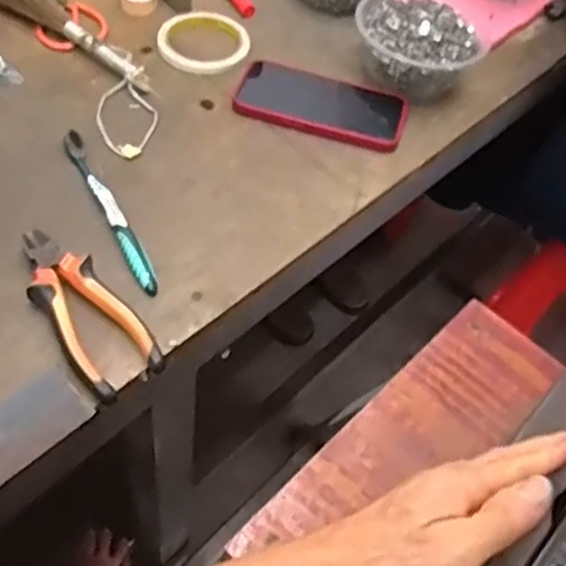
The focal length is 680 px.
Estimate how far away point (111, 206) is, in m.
0.56
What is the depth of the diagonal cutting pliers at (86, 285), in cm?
50.4
